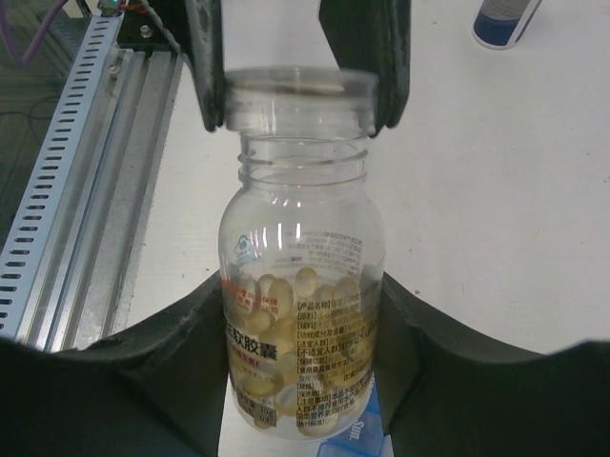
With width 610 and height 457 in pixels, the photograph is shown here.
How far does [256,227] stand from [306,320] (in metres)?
0.028

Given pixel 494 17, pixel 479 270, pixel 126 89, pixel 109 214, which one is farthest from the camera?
pixel 126 89

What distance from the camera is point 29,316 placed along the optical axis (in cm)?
30.1

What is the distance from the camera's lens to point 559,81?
36.9 centimetres

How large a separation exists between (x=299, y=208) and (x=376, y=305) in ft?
0.129

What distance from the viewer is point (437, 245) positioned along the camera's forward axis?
308 mm

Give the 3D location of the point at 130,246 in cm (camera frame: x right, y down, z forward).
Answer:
(-15.4, 1.3, 32.1)

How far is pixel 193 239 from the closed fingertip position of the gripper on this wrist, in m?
0.194

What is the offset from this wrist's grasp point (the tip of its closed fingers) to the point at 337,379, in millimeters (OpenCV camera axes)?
(11, 25, -42)

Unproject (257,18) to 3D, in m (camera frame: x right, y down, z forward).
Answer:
(-0.055, -0.243, 0.419)

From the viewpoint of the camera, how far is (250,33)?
410 millimetres

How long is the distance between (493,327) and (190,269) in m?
0.244

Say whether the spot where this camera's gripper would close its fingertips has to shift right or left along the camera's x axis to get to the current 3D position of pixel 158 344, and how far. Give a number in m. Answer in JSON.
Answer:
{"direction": "left", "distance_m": 0.028}

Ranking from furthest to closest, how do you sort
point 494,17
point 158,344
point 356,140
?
point 494,17 → point 356,140 → point 158,344

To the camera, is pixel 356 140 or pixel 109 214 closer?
pixel 356 140

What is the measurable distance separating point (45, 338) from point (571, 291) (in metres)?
0.420

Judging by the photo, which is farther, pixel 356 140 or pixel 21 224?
pixel 21 224

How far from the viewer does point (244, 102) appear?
0.286 ft

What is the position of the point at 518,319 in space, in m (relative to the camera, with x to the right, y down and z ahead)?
(0.163, 0.068, 0.283)

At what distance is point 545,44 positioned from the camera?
15.32 inches

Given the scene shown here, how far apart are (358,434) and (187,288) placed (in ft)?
0.553

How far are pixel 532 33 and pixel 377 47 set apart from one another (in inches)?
16.16

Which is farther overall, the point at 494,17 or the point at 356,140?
the point at 494,17

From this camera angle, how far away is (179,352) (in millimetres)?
78

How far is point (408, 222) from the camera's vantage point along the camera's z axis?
0.317 meters

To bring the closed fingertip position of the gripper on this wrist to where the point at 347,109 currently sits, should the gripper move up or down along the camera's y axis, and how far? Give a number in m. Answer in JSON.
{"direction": "up", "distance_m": 0.047}

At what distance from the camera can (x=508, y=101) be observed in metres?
0.361
